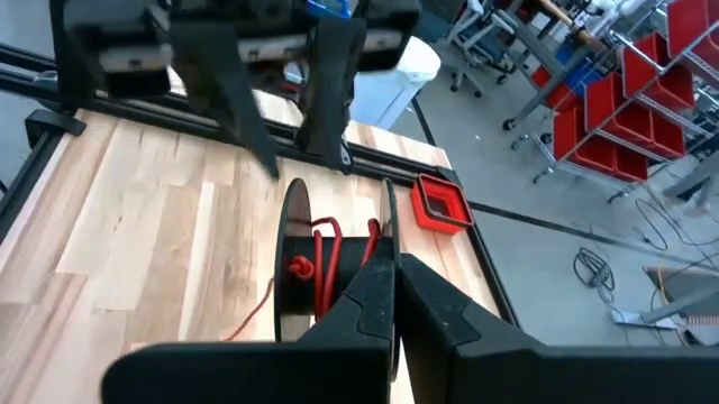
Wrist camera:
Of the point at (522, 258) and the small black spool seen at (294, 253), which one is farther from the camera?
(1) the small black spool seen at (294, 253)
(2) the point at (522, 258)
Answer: 2
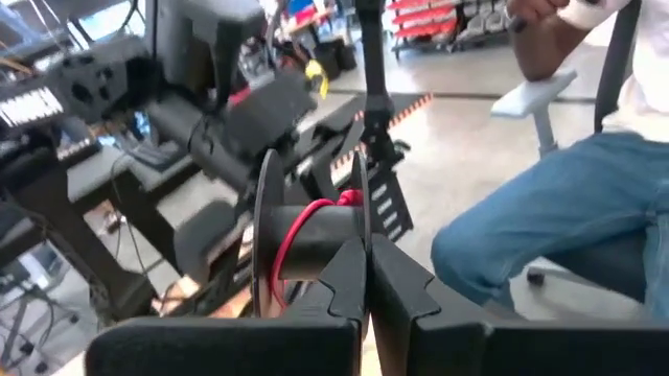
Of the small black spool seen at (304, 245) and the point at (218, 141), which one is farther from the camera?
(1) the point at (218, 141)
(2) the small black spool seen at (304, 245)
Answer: 1
